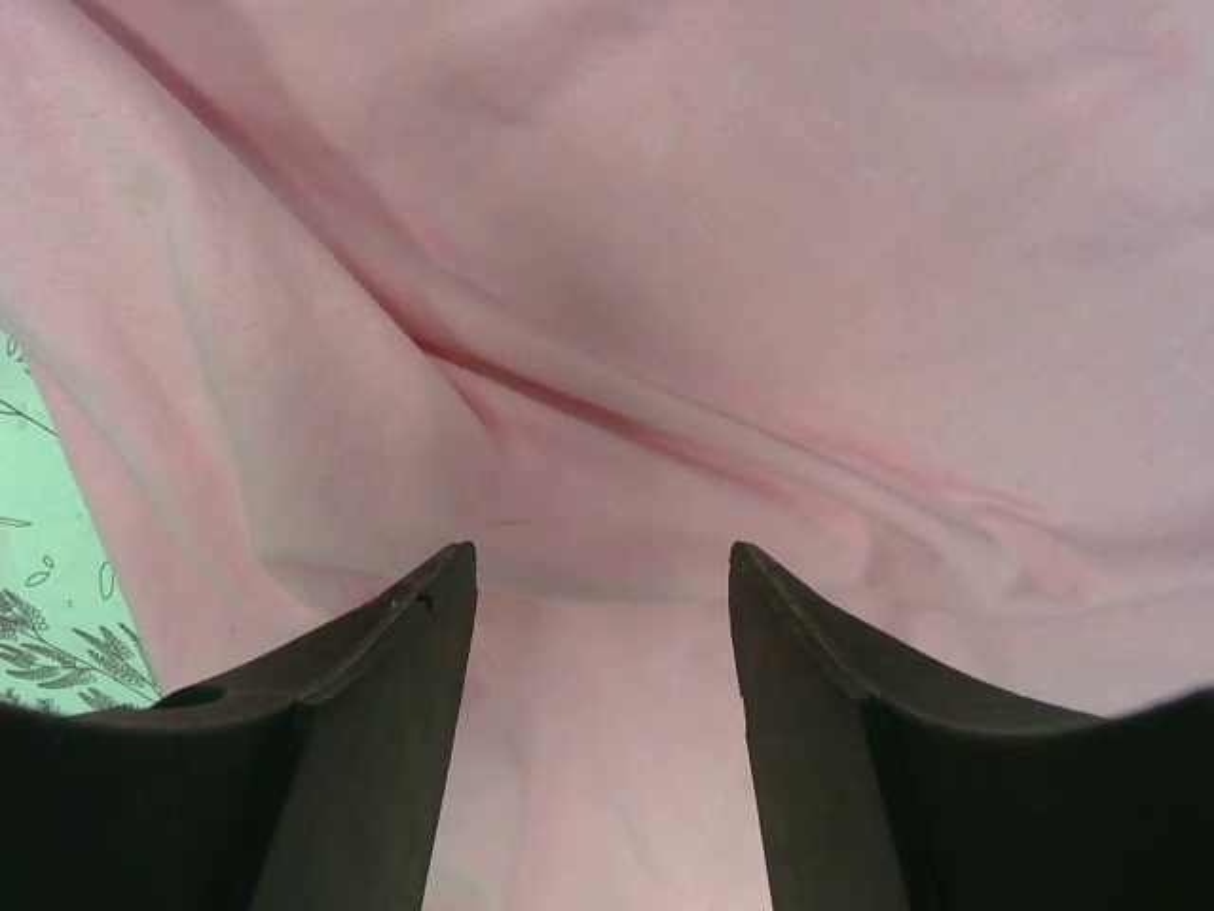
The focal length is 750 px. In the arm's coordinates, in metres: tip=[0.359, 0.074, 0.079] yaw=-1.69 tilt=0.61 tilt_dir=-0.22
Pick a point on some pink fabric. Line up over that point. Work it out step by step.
Pink fabric: pixel (609, 293)
Going straight down, the gripper lands at: (589, 471)
Gap right in the image ≈ 0.005 m
Gap up in the image ≈ 0.049 m
Image right, in the arm's axes = (cos(yaw), sin(yaw)) = (cos(-1.69), sin(-1.69)) = (-0.119, -0.993)
Image up, in the arm's axes = (-sin(yaw), cos(yaw)) = (0.993, -0.119)
Move = gap right × image right + gap up × image up = 0.005 × (-0.119, -0.993) + 0.049 × (0.993, -0.119) = (0.048, -0.011) m
New position = tip + move = (0.359, 0.074) + (0.048, -0.011) = (0.407, 0.063) m
Length of the move = √(0.048² + (-0.011)²) = 0.049 m
Lined up already (within 0.02 m)? 0.049 ≥ 0.02, so no
